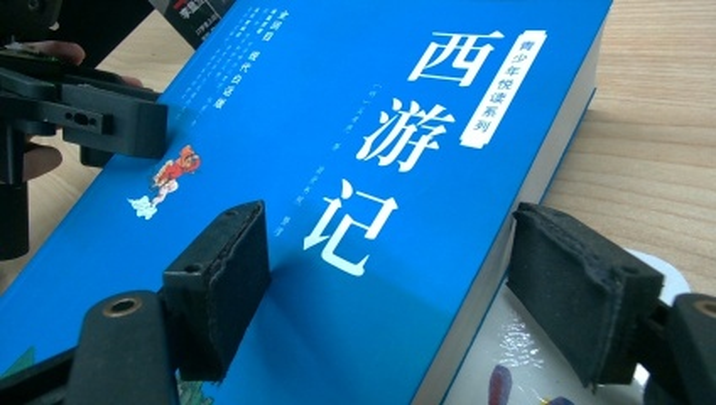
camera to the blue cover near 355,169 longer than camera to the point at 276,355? yes
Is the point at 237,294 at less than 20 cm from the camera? yes
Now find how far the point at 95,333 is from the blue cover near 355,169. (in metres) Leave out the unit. 0.078
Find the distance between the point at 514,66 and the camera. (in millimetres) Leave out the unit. 108
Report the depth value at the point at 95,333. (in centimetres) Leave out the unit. 5.1
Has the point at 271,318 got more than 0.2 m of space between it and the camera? no
